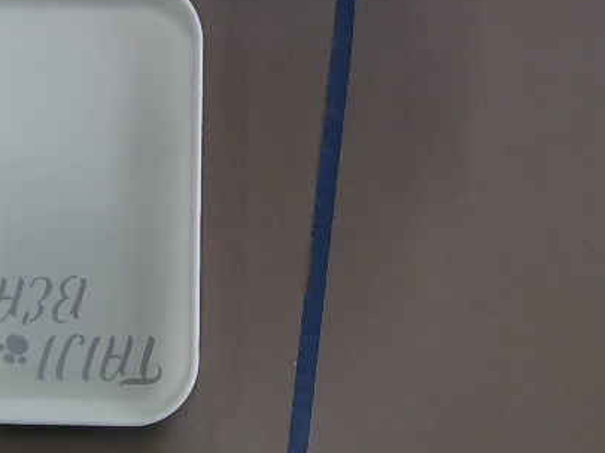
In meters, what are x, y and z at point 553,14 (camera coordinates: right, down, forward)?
(0.126, -0.107, 0.362)

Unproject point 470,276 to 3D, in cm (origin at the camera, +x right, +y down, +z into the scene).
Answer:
(8.5, 2.6, 36.1)

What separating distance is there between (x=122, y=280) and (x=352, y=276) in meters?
0.118

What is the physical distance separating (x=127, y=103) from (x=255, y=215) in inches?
3.39

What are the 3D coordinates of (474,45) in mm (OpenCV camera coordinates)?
(86, -91, 359)

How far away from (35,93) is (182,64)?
0.076 m

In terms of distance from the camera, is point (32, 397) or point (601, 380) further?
point (601, 380)

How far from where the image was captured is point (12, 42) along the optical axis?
338 mm

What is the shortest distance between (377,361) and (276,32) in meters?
0.176

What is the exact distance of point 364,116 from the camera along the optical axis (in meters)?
0.355

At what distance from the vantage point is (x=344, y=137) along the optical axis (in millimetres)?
354

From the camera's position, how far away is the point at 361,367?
358 mm

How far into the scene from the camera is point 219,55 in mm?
348

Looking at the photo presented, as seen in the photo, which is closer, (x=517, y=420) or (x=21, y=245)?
(x=21, y=245)

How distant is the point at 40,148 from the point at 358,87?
0.538 feet

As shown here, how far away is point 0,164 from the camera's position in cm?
33.9

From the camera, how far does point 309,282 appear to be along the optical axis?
0.354m

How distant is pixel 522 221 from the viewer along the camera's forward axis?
1.190 ft

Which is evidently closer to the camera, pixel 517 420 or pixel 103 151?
pixel 103 151

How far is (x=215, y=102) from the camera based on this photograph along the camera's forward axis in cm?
34.8

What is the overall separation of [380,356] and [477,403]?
0.055 m
